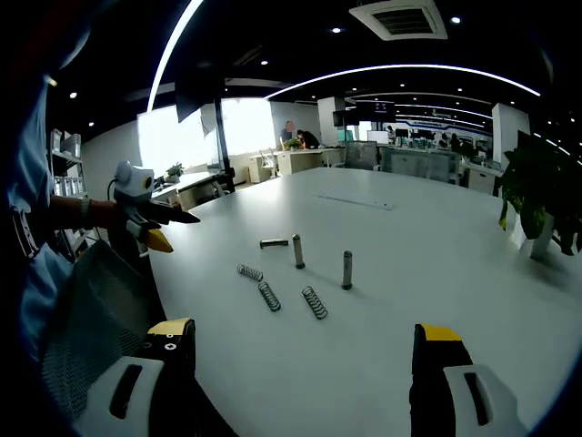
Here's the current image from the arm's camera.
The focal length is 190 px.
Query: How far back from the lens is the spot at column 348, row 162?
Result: roughly 2.18 m
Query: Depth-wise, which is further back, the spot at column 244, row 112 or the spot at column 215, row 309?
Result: the spot at column 244, row 112
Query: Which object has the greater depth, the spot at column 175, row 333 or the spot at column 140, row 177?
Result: the spot at column 140, row 177
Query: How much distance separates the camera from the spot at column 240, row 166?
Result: roughly 4.37 m
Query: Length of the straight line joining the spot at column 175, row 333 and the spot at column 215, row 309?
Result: roughly 0.19 m
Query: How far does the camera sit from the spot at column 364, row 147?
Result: roughly 2.00 m
